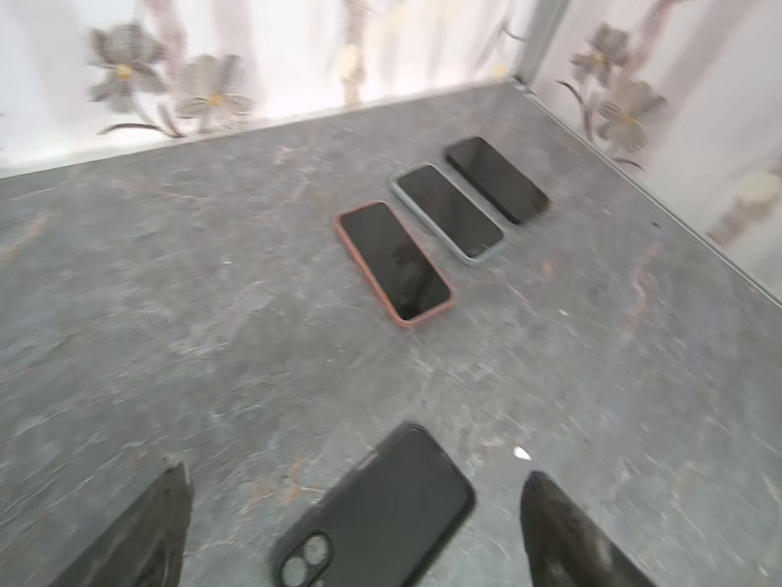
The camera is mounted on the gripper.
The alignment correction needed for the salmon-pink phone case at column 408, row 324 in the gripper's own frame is 6 cm right and 15 cm down.
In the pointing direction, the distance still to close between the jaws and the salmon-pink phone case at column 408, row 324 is 27 cm.
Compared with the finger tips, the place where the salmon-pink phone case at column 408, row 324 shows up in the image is higher.
